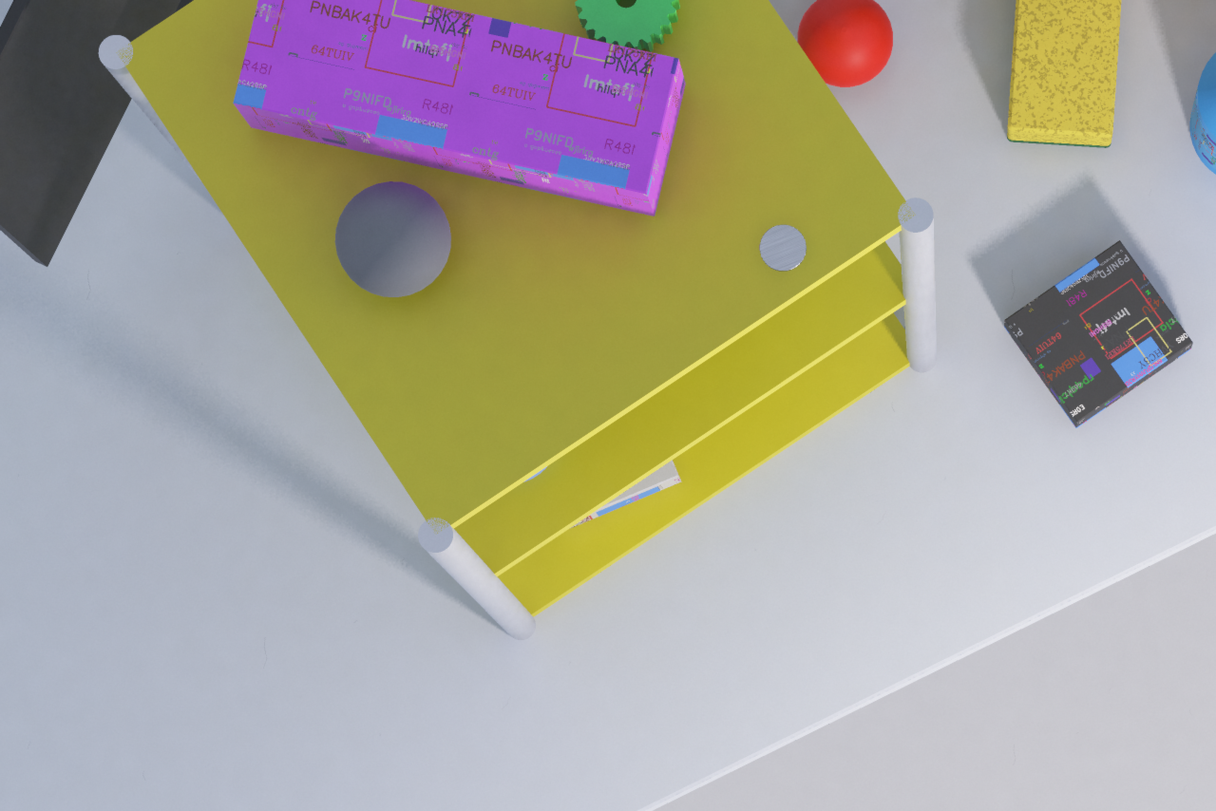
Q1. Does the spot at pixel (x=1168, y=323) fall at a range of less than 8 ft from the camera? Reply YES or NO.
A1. NO

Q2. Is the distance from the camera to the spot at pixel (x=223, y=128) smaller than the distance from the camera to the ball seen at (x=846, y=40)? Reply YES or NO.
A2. YES

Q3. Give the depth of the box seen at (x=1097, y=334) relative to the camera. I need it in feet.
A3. about 10.1 ft

